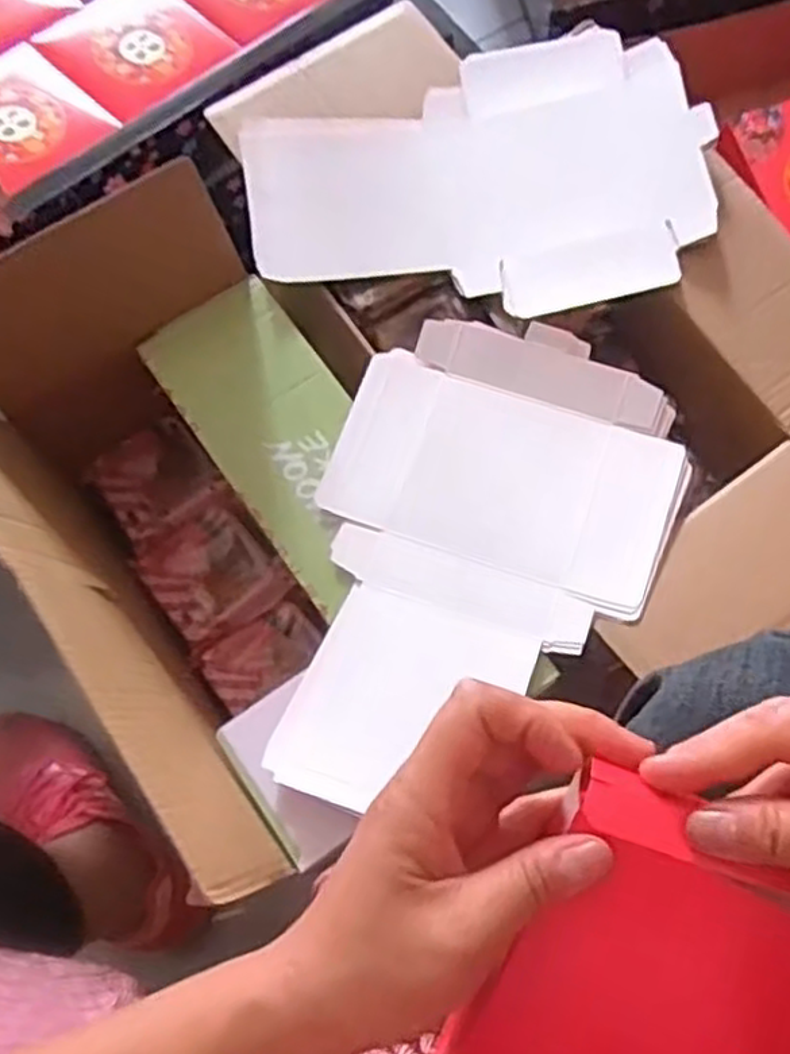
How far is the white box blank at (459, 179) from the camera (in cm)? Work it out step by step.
Edge pixels: (254, 252), (715, 134)
True span: about 36.7 cm
Span in pixels = sqrt((715 - 254)^2 + (252 - 134)^2) = 476 px
Focal length: about 890 px
Depth = focal length * true span / span in pixels = 890 * 36.7 / 476 = 68.6 cm
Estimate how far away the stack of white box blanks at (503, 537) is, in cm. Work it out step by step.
Edge pixels: (535, 334), (354, 811)
True span: about 35.0 cm
Span in pixels = sqrt((535 - 354)^2 + (811 - 334)^2) = 510 px
Depth = focal length * true span / span in pixels = 890 * 35.0 / 510 = 61.1 cm
